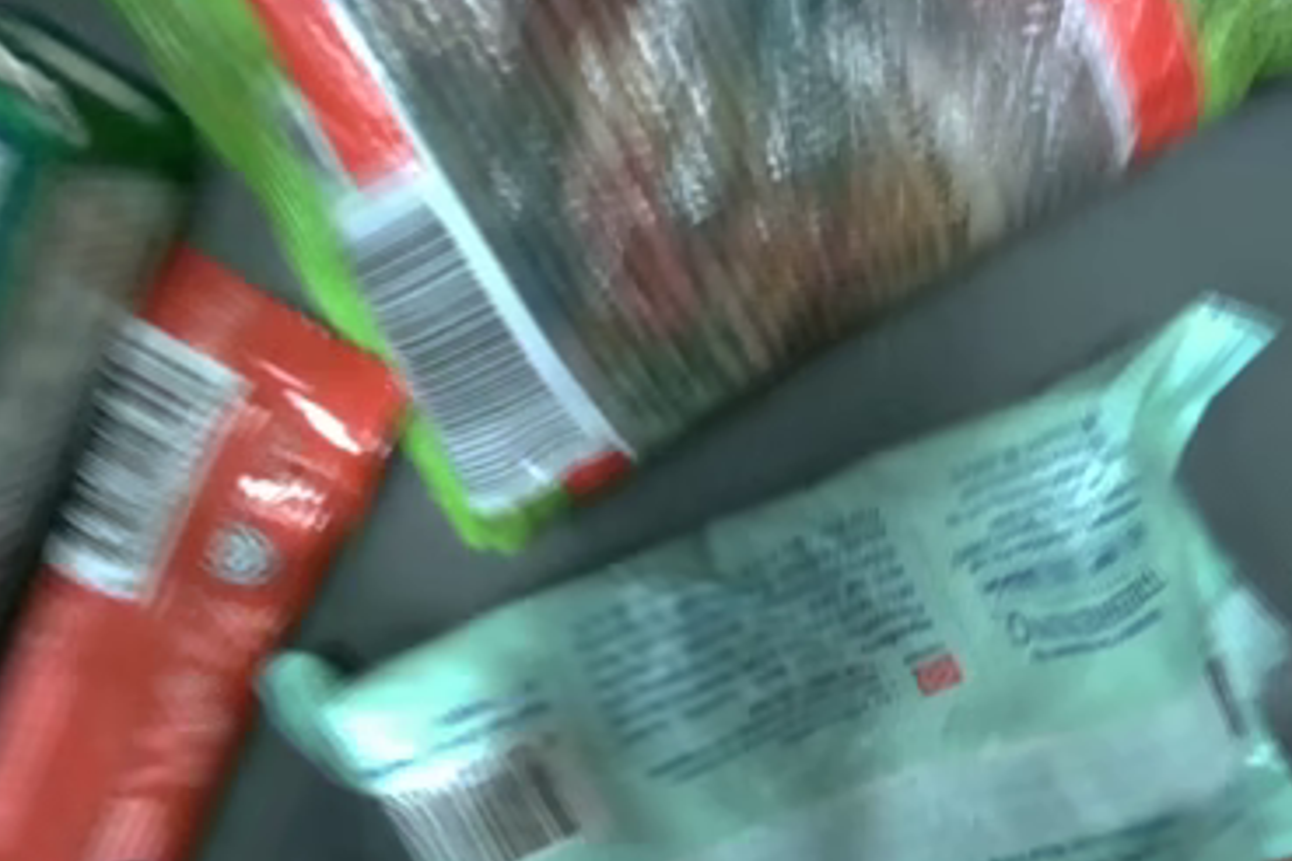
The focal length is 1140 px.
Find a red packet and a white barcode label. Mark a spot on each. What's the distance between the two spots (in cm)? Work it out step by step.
Red packet: pixel (246, 411), depth ≈ 14.2 cm
White barcode label: pixel (169, 386), depth ≈ 14.1 cm
Gap across the image ≈ 1.0 cm
Depth gap = 14.2 − 14.1 = 0.1 cm
Total distance = √(gap across the image² + depth gap²) = √(1.0² + 0.1²) = 1.0 cm
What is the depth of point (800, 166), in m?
0.123
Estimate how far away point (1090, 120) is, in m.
0.125
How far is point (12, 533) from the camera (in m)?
0.141
